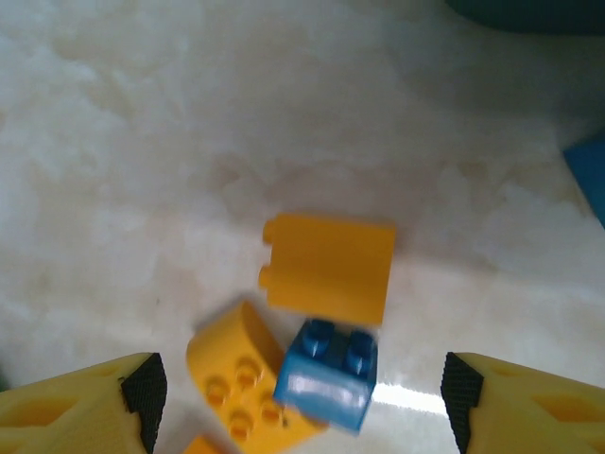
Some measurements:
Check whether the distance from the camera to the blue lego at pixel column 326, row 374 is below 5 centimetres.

no

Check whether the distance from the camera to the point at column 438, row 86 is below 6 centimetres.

no

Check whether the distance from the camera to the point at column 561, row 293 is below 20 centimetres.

yes

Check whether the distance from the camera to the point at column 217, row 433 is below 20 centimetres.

yes

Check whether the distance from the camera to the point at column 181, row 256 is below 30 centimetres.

yes

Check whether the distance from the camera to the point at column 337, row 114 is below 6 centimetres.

no

